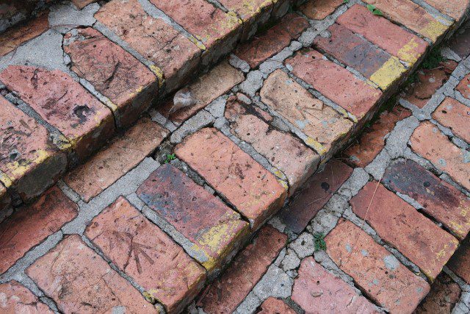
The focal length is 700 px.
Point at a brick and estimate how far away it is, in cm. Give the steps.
Position in the image: (195, 215)
Opposite edges: (150, 176), (236, 251)
Size in pixels = √((236 - 150)² + (251 - 176)²) = 114 px
Actual size ≈ 20.0 cm
Distance = focal length · actual size / size in pixels = 700 · 20.0 / 114 = 122.8 cm
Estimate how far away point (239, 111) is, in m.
1.340
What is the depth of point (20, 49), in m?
1.276
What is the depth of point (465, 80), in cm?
151.9
